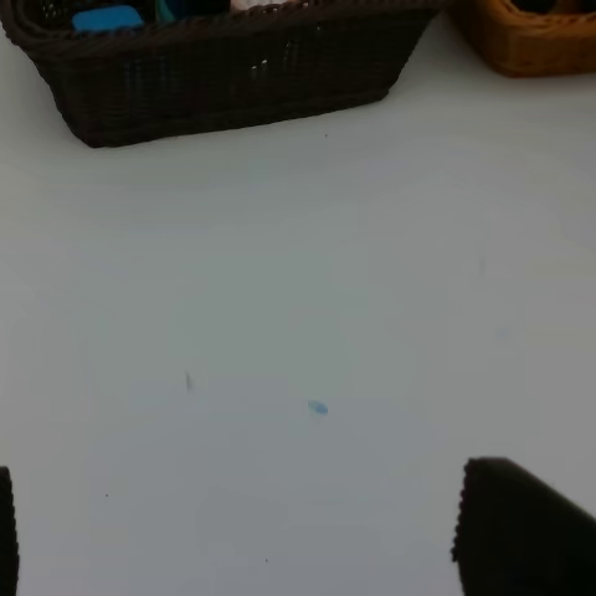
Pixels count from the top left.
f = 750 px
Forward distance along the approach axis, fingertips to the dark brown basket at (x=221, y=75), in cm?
Roughly 42 cm.

